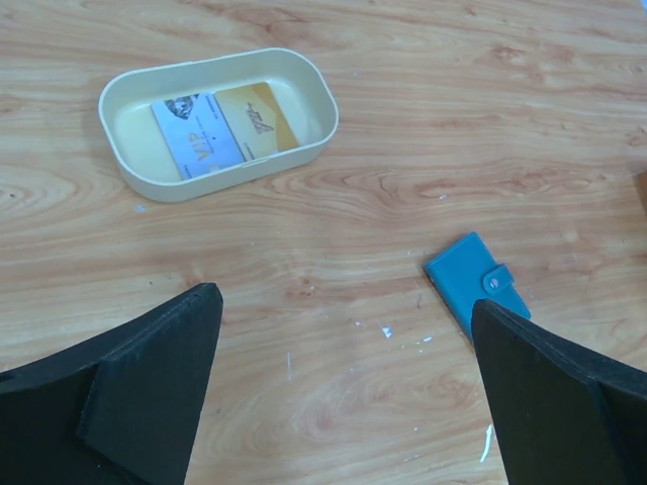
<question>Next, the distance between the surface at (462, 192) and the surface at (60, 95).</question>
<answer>38.8 cm</answer>
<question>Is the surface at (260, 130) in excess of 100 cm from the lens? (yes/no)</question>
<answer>no</answer>
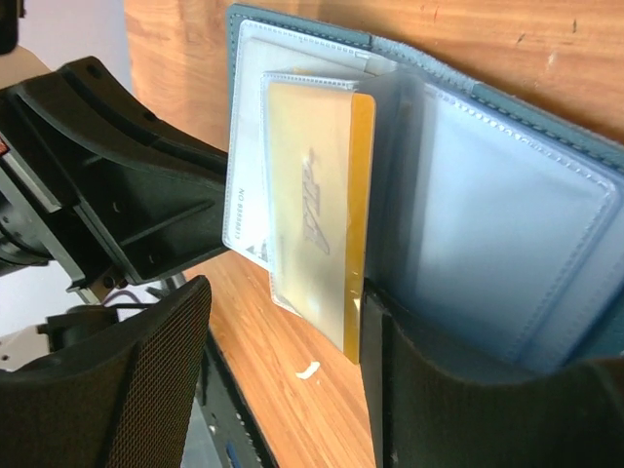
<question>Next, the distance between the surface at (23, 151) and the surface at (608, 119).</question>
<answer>19.7 cm</answer>
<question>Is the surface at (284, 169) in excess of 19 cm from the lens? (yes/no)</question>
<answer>no</answer>
